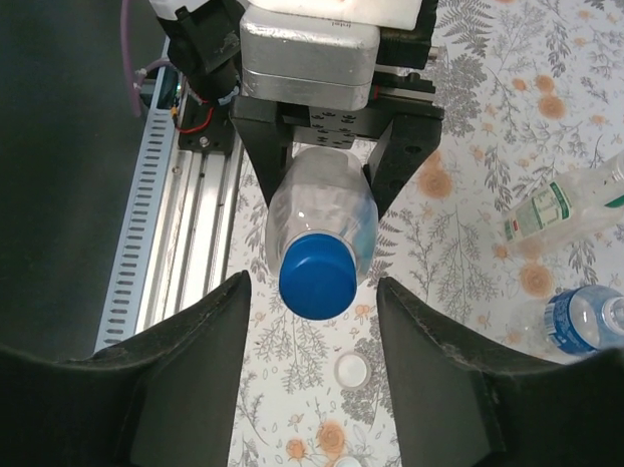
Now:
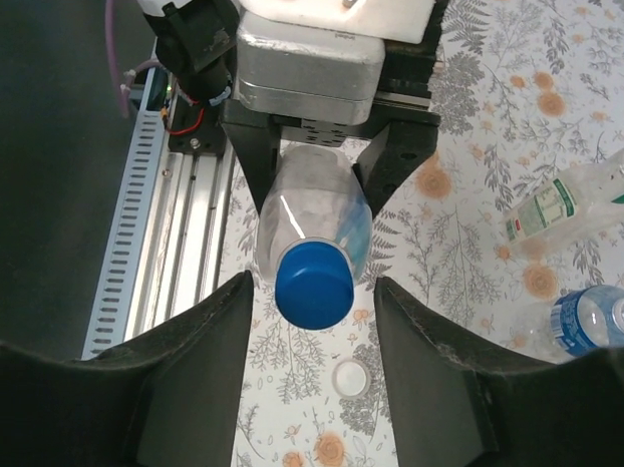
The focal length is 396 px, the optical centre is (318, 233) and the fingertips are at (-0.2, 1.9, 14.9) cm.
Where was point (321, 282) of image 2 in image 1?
[325, 272]
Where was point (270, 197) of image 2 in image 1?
[278, 194]
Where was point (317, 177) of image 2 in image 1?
[326, 175]
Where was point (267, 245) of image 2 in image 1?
[275, 240]
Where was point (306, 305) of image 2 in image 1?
[310, 295]
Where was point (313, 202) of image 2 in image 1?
[321, 198]
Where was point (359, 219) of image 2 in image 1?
[365, 215]
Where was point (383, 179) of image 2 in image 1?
[390, 175]
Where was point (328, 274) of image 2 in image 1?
[331, 264]
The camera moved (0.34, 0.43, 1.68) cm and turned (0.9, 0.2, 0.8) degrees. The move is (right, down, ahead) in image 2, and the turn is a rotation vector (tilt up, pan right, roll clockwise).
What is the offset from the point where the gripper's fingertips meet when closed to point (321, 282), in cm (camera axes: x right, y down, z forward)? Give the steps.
In image 1: (325, 272)
Lens distortion: small
Without the rotation = (325, 272) rotated by (-0.9, -0.2, -0.8) degrees = (324, 278)
Parallax in y = 278 - 282 = -4 px, too small to triangulate
Estimated depth ≈ 14.4 cm
Right of the camera = (x - centre x) × depth / focal length = (321 - 318) × 14.4 / 396 = 0.1 cm
Down from the camera = (y - centre y) × depth / focal length = (282 - 233) × 14.4 / 396 = 1.8 cm
From the fingertips = (right, down, depth) - fingertips = (0.1, 1.8, 14.4) - (-0.2, 1.9, 14.9) = (0.3, -0.1, -0.5) cm
Between the fingers? yes
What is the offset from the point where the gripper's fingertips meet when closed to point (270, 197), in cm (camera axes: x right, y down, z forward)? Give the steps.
In image 1: (278, 194)
Lens distortion: too large to triangulate
Estimated depth ≈ 19.7 cm
Right of the camera = (x - centre x) × depth / focal length = (270 - 318) × 19.7 / 396 = -2.4 cm
Down from the camera = (y - centre y) × depth / focal length = (197 - 233) × 19.7 / 396 = -1.8 cm
From the fingertips = (right, down, depth) - fingertips = (-2.4, -1.8, 19.7) - (-0.2, 1.9, 14.9) = (-2.2, -3.7, 4.8) cm
Between the fingers? no
